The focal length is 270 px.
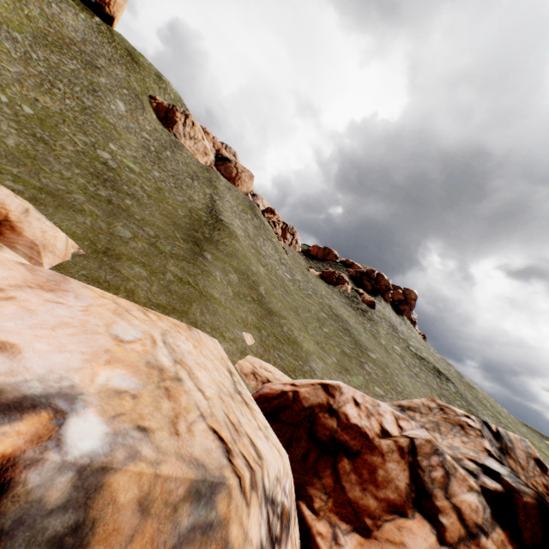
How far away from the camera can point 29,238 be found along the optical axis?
1091 cm

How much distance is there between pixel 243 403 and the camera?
5.06 m

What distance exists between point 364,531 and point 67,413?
27.0 feet

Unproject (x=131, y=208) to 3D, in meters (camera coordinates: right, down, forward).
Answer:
(-11.02, -5.06, 21.17)

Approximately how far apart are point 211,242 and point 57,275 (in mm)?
21702

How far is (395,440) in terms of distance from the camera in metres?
8.94

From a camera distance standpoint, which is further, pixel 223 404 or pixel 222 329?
pixel 222 329

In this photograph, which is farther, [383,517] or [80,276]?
[80,276]

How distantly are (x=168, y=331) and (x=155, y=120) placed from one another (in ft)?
182

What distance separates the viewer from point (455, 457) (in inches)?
373

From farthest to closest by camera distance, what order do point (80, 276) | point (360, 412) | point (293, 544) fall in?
1. point (80, 276)
2. point (360, 412)
3. point (293, 544)

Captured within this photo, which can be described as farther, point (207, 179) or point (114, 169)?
point (207, 179)

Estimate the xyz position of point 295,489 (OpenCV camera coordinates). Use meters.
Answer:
(0.56, 5.75, 7.35)

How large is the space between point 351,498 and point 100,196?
73.8 ft

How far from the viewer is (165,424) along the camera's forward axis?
280 centimetres

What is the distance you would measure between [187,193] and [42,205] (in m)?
19.4

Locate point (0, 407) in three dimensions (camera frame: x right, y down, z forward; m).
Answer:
(-1.90, 0.93, 1.91)

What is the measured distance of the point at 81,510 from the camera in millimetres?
1903

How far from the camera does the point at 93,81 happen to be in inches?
1403

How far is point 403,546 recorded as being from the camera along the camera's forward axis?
21.9 feet

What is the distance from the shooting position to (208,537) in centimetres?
242

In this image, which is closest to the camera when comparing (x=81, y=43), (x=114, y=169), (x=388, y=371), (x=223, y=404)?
(x=223, y=404)

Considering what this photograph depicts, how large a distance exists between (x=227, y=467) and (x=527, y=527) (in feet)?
35.4
